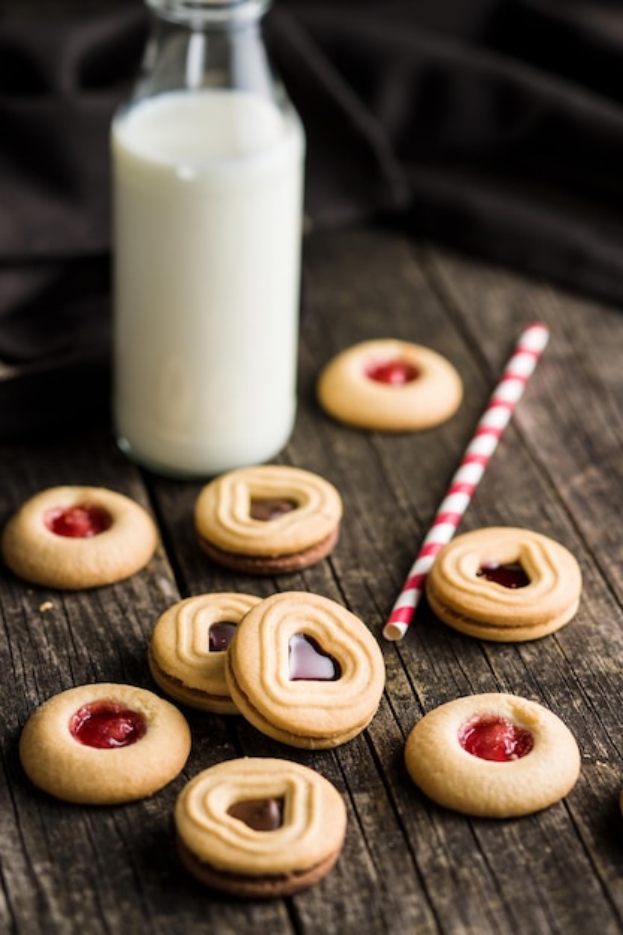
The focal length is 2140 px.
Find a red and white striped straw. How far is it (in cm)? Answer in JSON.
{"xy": [469, 472], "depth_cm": 75.3}
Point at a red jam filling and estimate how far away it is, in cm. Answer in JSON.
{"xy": [106, 725], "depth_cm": 62.7}
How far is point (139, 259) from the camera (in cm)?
72.3
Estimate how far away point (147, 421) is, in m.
0.76
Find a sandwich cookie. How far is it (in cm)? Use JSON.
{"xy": [260, 826], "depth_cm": 59.0}
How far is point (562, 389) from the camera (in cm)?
82.0
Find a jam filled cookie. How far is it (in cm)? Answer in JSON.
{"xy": [493, 756], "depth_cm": 62.0}
